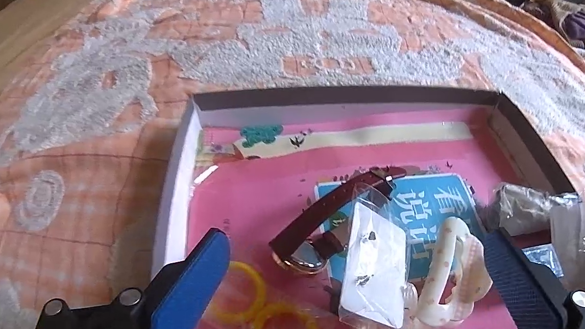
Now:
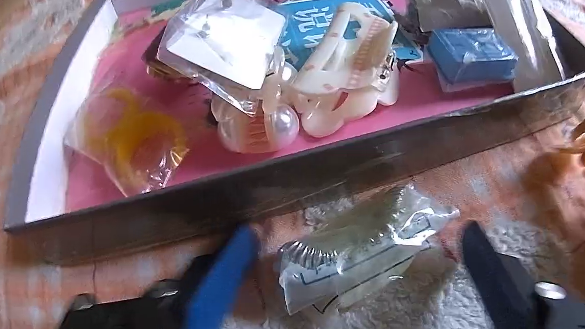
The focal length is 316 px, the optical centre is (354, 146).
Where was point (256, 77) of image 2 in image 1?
[398, 316]
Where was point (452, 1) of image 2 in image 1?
[527, 214]
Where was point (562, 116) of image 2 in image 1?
hidden
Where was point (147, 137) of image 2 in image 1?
[282, 325]
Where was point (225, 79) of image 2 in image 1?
[381, 324]
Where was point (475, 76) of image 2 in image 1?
hidden
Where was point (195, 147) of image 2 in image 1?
out of view
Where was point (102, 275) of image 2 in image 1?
out of view
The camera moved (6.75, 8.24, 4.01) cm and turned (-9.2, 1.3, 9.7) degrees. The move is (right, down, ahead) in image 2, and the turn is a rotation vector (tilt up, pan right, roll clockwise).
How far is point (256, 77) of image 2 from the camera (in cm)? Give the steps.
Match in image 1: (398, 316)
Lens distortion: too large to triangulate
Estimated depth ≈ 11.1 cm
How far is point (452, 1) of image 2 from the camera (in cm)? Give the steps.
Match in image 1: (527, 214)
Lens distortion: too large to triangulate
Estimated depth ≈ 16.9 cm
